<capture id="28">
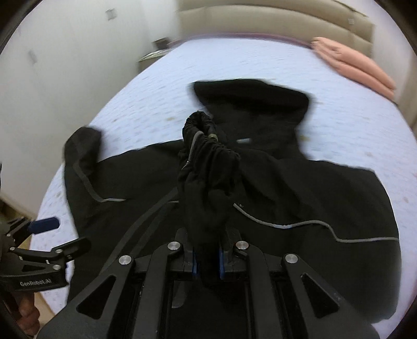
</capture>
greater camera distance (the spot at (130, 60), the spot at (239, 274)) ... spot at (130, 60)
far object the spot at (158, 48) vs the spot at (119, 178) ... spot at (158, 48)
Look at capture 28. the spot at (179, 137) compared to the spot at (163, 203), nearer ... spot at (163, 203)
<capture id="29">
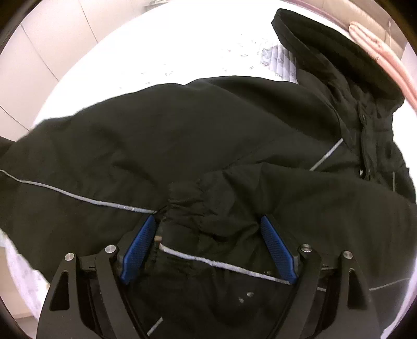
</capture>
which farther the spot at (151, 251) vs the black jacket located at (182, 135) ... black jacket located at (182, 135)
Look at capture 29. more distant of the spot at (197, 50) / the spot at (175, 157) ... spot at (197, 50)
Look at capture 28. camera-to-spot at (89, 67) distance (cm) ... 90.8
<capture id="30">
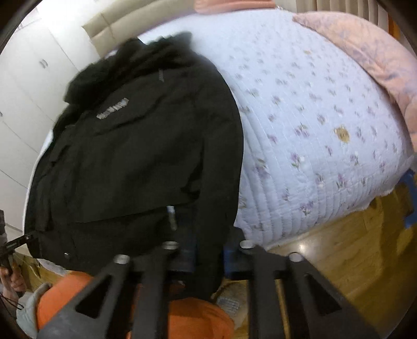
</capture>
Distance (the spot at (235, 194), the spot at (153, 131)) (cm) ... 12.3
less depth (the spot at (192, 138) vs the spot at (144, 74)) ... spot at (192, 138)
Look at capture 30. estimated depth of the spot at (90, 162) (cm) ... 19.3
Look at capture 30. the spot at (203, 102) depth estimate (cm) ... 18.1
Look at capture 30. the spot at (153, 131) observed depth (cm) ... 18.4
